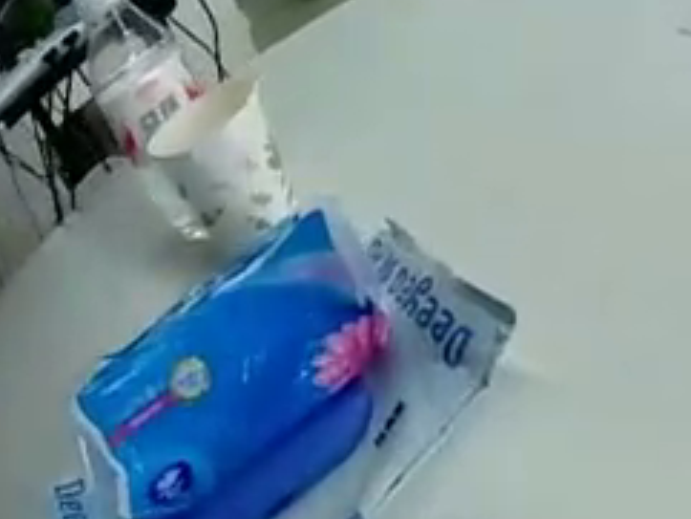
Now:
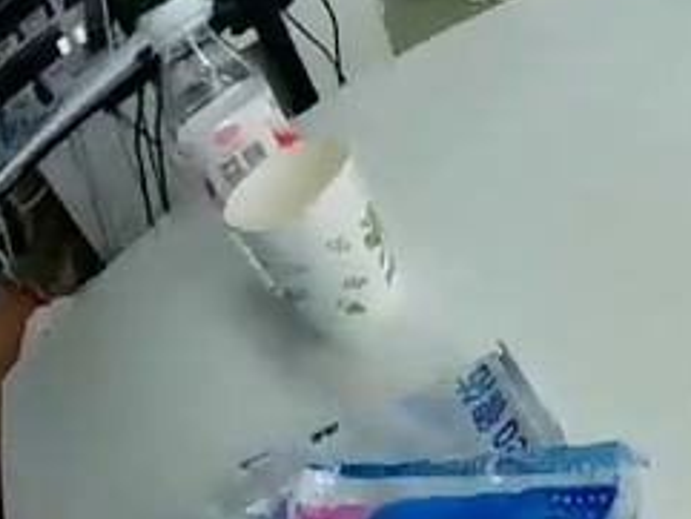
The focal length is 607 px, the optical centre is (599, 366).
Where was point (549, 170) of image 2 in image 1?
[423, 105]
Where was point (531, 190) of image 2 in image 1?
[409, 122]
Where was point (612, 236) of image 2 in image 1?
[481, 143]
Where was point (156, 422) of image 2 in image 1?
[86, 368]
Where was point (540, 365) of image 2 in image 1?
[428, 241]
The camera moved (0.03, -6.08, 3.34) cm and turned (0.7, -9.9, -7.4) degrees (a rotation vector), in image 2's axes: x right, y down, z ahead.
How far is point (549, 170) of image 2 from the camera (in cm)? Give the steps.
Match in image 1: (423, 105)
Lens distortion: too large to triangulate
Estimated depth ≈ 33.8 cm
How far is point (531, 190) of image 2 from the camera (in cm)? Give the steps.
Match in image 1: (409, 122)
Lens distortion: too large to triangulate
Estimated depth ≈ 32.8 cm
